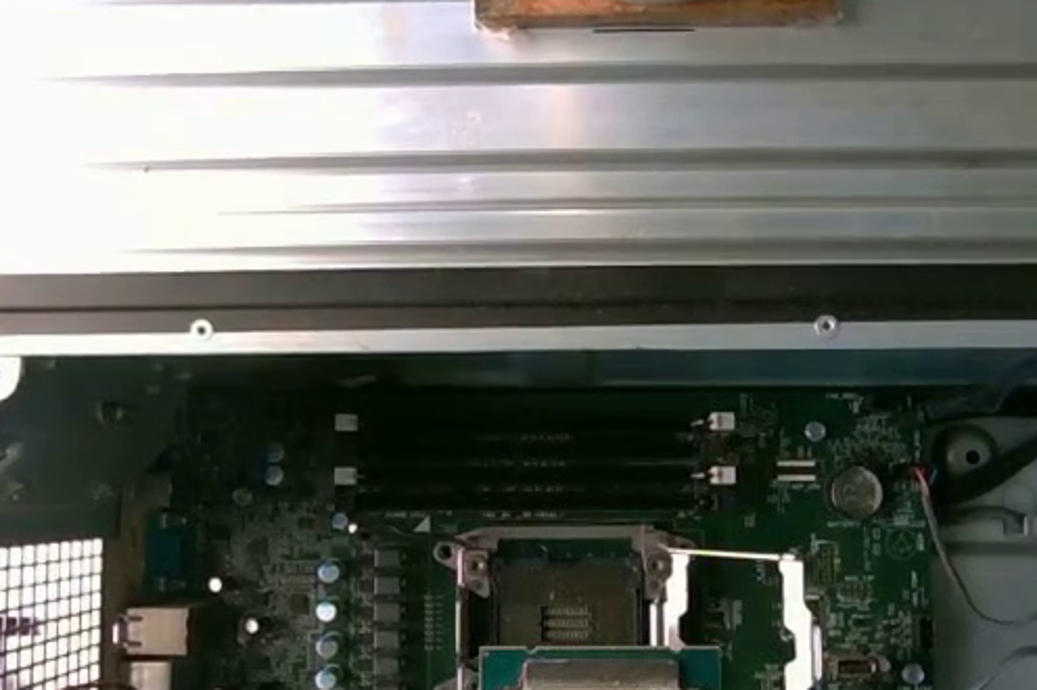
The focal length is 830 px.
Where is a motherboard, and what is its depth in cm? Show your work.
Pixel: (358, 540)
Endpoints: (195, 610), (929, 620)
Apparent span = sqrt((929 - 195)**2 + (620 - 610)**2) = 734 px
True span ~ 28.1 cm
Depth = focal length * true span / apparent span = 830 * 28.1 / 734 = 31.8 cm
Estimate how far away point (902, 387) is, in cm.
32.8
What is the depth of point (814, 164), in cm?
34.9
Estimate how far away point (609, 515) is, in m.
0.325
